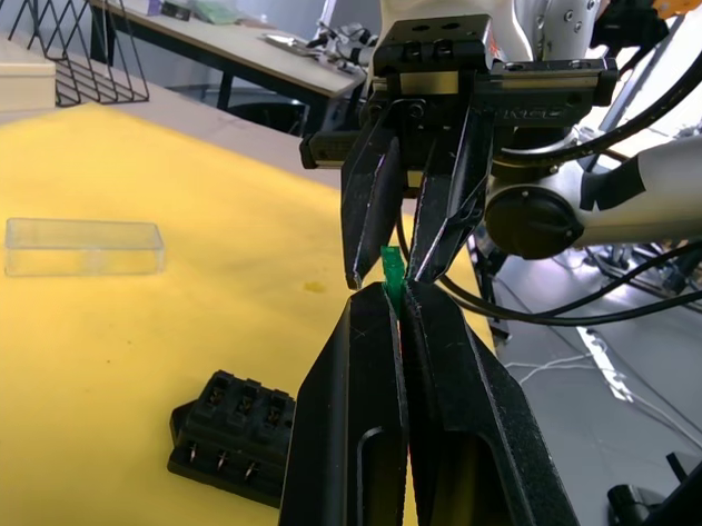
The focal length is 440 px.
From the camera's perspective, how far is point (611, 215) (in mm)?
301

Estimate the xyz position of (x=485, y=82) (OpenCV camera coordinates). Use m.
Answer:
(0.047, -0.063, 0.150)

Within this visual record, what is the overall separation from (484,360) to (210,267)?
0.296 meters

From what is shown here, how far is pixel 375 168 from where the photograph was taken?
129 mm

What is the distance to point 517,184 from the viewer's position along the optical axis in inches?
11.79

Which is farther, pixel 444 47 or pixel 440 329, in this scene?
pixel 444 47

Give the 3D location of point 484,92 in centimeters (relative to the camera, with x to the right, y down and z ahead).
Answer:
(4.7, -6.0, 15.0)

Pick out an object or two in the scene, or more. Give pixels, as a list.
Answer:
- clear cover (85,245)

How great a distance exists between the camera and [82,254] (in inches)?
11.71

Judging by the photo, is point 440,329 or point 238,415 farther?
point 238,415

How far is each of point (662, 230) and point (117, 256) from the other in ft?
1.248

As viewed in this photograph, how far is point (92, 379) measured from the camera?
0.226 meters

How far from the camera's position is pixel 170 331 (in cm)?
27.0

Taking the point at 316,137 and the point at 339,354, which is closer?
the point at 339,354

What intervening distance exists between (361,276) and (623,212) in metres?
0.264

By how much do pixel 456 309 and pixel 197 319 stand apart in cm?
24.1

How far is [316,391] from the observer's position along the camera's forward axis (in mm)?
66

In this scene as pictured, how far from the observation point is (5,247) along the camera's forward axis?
27.8cm
